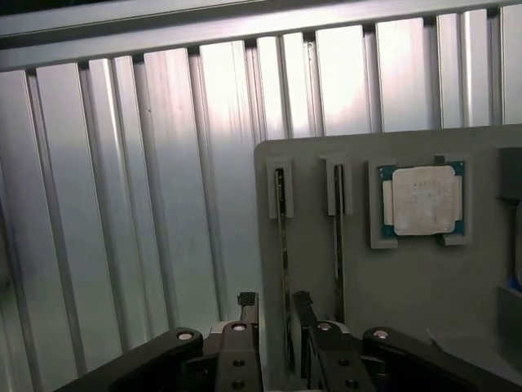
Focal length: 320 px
Does a 30 mm opening suffice to grasp the square silver processor chip located at <426, 192> across its width? (Y/N) N.
What distance is the square silver processor chip located at <426, 192> from the camera at? Tell me briefly. Estimated at 200 mm.
